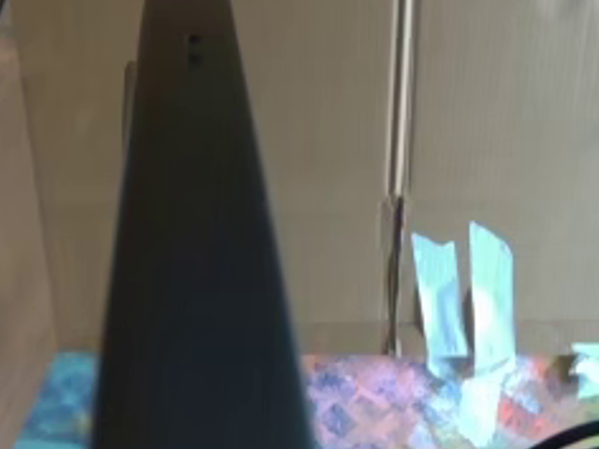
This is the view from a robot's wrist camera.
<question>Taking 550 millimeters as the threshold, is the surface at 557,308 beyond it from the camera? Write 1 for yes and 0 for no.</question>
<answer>1</answer>
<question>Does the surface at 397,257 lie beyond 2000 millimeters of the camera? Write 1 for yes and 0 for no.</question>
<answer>0</answer>
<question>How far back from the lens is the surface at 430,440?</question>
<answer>1144 millimeters.</answer>
